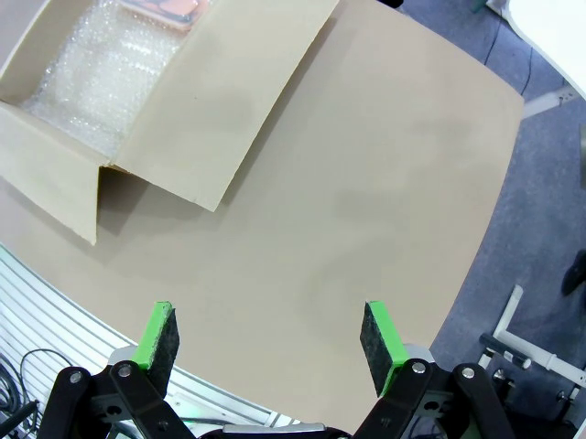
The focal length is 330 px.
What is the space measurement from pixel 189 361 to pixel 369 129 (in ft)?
1.28

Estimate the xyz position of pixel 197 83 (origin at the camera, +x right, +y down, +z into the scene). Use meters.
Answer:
(-0.103, -0.152, 0.322)

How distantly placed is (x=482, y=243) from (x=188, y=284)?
4.512 feet

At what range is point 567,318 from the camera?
1.39 m

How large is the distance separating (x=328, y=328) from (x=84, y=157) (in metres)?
0.35

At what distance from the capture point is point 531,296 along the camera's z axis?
1.37 meters

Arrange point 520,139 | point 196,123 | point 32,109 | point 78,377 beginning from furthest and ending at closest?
point 520,139 > point 32,109 > point 196,123 > point 78,377

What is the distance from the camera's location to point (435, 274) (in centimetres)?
42.1

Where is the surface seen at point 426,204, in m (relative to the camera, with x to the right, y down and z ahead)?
(0.177, -0.029, 0.417)

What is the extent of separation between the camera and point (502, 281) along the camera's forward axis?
1.35m

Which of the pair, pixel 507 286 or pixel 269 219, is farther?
pixel 507 286

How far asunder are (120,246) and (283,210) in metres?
0.22

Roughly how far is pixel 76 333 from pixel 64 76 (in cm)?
47.3

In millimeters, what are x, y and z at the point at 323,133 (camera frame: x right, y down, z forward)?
(38, -118, 408)

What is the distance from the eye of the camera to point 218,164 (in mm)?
361

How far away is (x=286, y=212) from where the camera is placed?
408mm

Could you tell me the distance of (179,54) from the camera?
0.997 feet

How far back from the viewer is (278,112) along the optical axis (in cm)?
40.4

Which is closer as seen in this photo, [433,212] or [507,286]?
[433,212]

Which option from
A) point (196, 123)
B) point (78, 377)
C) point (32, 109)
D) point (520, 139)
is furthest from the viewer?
point (520, 139)

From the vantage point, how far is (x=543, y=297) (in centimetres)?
137.3

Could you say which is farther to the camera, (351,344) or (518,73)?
(518,73)

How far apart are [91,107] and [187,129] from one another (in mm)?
189
